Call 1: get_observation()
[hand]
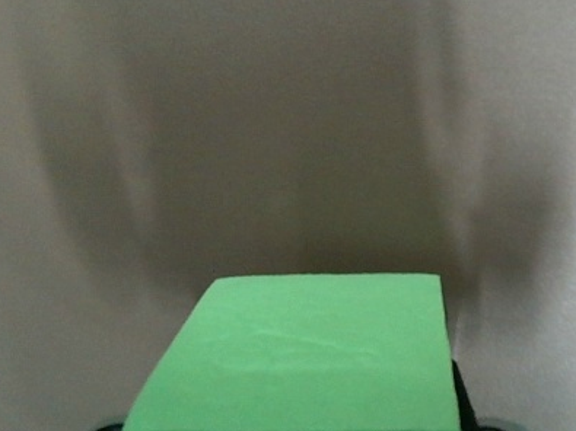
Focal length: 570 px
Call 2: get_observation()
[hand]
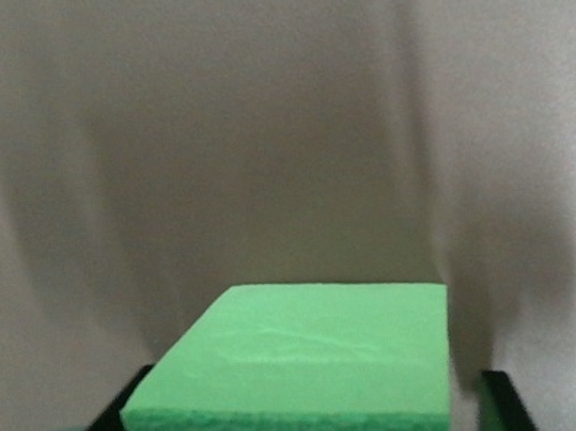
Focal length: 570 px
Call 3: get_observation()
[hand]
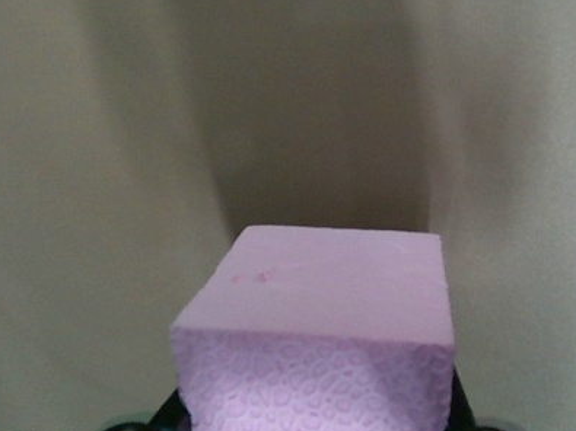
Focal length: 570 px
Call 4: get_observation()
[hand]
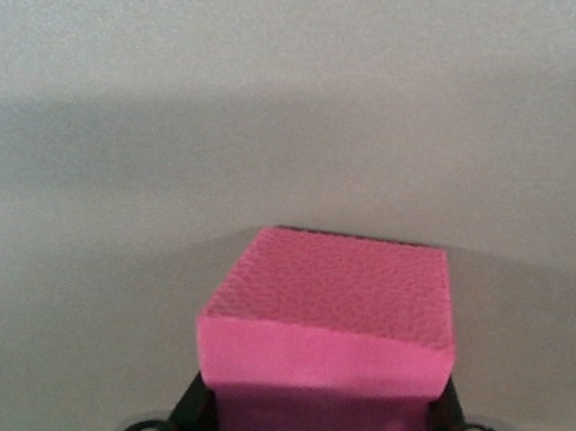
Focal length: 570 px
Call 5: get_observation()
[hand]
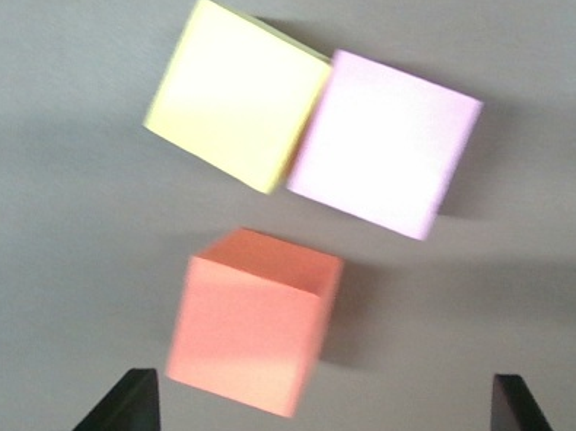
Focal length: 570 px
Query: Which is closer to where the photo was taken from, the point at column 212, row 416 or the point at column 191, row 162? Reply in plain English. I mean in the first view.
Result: The point at column 212, row 416 is closer to the camera.
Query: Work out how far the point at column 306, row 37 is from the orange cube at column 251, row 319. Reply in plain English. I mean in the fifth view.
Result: They're about 14.1 cm apart.
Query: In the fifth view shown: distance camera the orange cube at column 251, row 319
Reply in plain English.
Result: Somewhere near 25.8 cm.
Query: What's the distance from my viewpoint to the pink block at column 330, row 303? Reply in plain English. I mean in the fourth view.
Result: It's about 14.2 cm away.
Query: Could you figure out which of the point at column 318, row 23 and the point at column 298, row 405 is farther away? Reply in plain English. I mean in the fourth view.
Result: The point at column 318, row 23 is further away.
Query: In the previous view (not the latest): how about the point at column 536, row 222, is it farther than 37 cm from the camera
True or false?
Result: false
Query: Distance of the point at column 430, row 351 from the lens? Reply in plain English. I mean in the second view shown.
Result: The depth is 11.6 cm.
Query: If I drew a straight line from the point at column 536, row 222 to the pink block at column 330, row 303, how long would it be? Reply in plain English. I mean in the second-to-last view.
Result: About 7.6 cm.
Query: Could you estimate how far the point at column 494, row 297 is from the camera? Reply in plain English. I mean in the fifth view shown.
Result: That's 28.7 cm.
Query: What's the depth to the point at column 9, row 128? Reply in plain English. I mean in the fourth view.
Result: Depth: 19.8 cm.
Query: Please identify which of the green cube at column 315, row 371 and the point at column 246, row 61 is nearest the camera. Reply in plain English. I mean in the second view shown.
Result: Closer: the green cube at column 315, row 371
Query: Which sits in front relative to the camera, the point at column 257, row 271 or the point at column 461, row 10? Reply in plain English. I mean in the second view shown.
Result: That would be the point at column 461, row 10.
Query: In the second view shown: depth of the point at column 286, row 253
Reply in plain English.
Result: 15.8 cm or so.
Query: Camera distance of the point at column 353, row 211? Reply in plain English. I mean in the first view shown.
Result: It's about 15.6 cm away.
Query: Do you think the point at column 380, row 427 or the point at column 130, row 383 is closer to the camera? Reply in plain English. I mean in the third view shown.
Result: That's the point at column 380, row 427.
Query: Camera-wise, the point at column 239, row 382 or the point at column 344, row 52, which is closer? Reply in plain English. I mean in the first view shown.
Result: Pretty sure it's the point at column 239, row 382.
